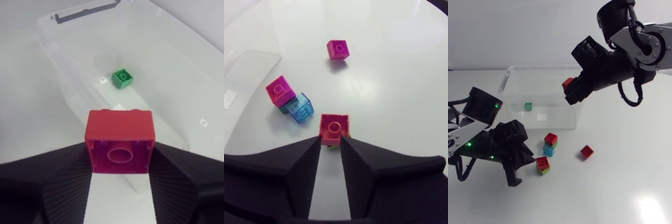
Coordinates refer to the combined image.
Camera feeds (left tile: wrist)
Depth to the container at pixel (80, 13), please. Around 27.3 cm
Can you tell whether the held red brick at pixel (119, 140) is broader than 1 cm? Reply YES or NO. YES
